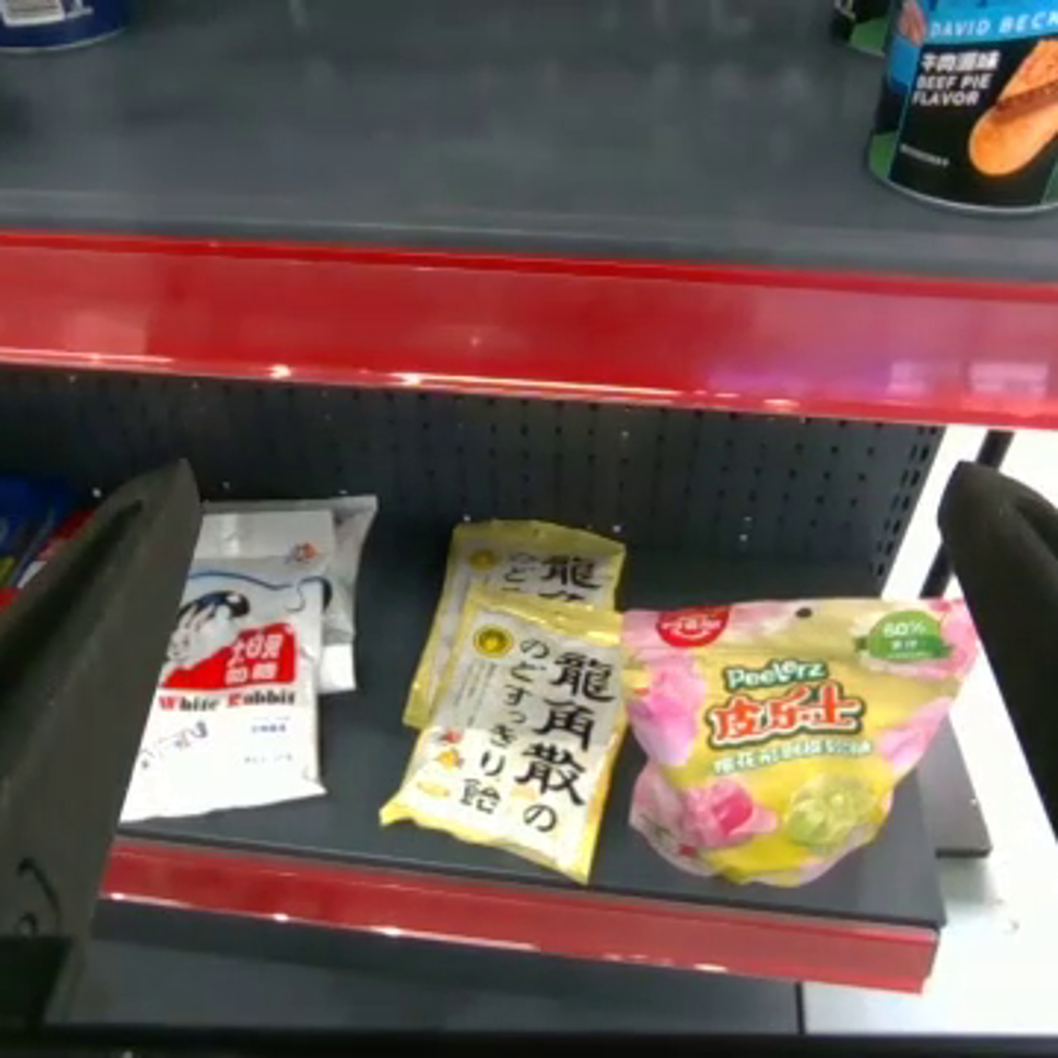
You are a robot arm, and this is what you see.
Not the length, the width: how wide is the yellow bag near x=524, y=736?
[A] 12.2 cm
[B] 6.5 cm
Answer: A
